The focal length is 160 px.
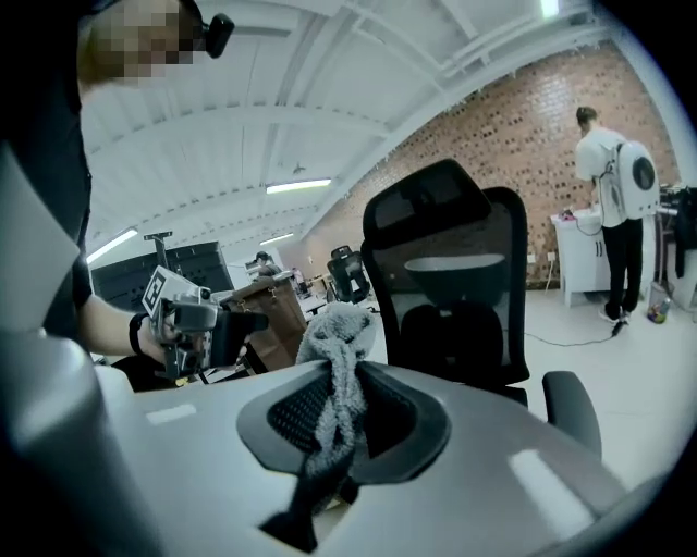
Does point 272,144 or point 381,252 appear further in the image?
point 272,144

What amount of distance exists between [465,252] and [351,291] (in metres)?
1.964

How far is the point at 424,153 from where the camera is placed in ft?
6.247

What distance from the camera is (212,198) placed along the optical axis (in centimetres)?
215.9

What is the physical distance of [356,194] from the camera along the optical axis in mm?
3234

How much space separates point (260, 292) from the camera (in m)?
0.606

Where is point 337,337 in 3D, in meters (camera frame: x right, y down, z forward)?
(-0.009, 0.038, 0.103)

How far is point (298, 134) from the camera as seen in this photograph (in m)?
1.748

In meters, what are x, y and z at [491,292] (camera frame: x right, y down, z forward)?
(0.366, 0.032, 0.350)

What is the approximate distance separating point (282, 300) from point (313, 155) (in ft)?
8.870

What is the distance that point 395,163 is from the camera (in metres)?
2.309

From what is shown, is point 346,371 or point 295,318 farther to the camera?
point 295,318

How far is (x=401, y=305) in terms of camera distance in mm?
551

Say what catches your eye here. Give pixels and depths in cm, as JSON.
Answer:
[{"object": "cloth", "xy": [335, 333], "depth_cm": 10.5}]

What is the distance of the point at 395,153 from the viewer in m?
2.231

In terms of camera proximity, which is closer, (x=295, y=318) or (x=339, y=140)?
(x=295, y=318)

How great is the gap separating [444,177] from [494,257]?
0.232 metres

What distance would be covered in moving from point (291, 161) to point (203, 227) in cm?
250.2
